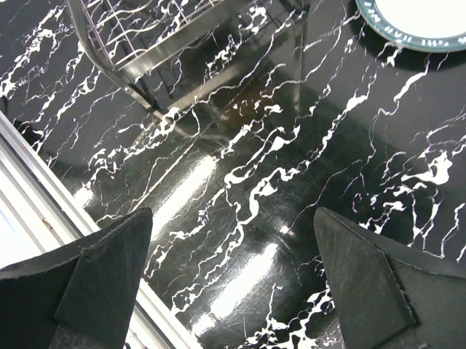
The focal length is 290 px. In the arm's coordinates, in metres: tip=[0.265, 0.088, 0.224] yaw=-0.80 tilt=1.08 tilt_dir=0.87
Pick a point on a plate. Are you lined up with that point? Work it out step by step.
Plate: pixel (427, 25)
Going straight down, the gripper lands at: (267, 226)
Error right in the picture ≈ 0.209 m
Error up in the picture ≈ 0.242 m
Picture right, in the arm's axes = (cos(yaw), sin(yaw)) = (cos(-0.80), sin(-0.80)) = (0.697, -0.717)
Picture up, in the arm's axes = (-sin(yaw), cos(yaw)) = (0.717, 0.697)
Move = error right * picture right + error up * picture up = 0.209 * (0.697, -0.717) + 0.242 * (0.717, 0.697) = (0.319, 0.019) m
Target = tip + move = (0.265, 0.088) + (0.319, 0.019) = (0.584, 0.107) m
Length of the move = sqrt(0.319^2 + 0.019^2) = 0.320 m
Lined up (within 0.02 m)? 0.320 >= 0.02, so no
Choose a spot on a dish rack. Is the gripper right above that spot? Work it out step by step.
Dish rack: pixel (128, 36)
Going straight down, the gripper lands at: (267, 226)
Error right in the picture ≈ -0.209 m
Error up in the picture ≈ 0.301 m
Picture right, in the arm's axes = (cos(yaw), sin(yaw)) = (cos(-0.80), sin(-0.80)) = (0.697, -0.717)
Picture up, in the arm's axes = (-sin(yaw), cos(yaw)) = (0.717, 0.697)
Move = error right * picture right + error up * picture up = -0.209 * (0.697, -0.717) + 0.301 * (0.717, 0.697) = (0.070, 0.360) m
Target = tip + move = (0.265, 0.088) + (0.070, 0.360) = (0.335, 0.448) m
Length of the move = sqrt(0.070^2 + 0.360^2) = 0.367 m
Lined up (within 0.02 m)? 0.367 >= 0.02, so no
